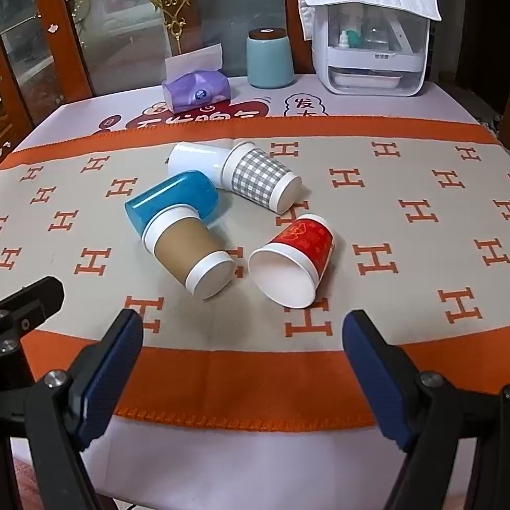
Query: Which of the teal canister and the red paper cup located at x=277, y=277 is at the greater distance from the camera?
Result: teal canister
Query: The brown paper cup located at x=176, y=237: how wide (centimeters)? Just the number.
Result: 5.6
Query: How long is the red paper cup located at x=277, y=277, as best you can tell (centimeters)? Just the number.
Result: 8.9
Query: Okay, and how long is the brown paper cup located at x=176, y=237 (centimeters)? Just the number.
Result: 10.0
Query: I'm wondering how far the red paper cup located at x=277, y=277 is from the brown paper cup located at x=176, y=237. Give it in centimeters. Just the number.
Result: 10.7
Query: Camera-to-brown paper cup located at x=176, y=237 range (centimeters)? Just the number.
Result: 30.9
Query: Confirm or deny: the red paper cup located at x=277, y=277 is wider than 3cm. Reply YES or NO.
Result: YES
